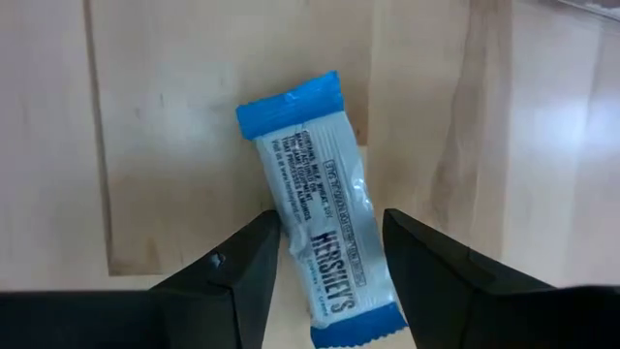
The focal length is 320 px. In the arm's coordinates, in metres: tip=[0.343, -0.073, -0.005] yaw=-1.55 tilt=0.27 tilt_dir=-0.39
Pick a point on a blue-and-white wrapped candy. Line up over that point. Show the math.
Blue-and-white wrapped candy: pixel (320, 233)
Going straight down, the gripper lands at: (339, 226)
Error right in the image ≈ -0.007 m
Error up in the image ≈ 0.000 m
Image right, in the arm's axes = (cos(yaw), sin(yaw)) = (cos(-1.55), sin(-1.55)) = (0.021, -1.000)
Image up, in the arm's axes = (-sin(yaw), cos(yaw)) = (1.000, 0.021)
Move = error right × image right + error up × image up = -0.007 × (0.021, -1.000) + 0.000 × (1.000, 0.021) = (0.000, 0.007) m
New position = tip + move = (0.343, -0.073) + (0.000, 0.007) = (0.343, -0.066) m
Length of the move = √(0.000² + 0.007²) = 0.007 m
Lined up already (within 0.02 m)? 0.007 < 0.02, so yes
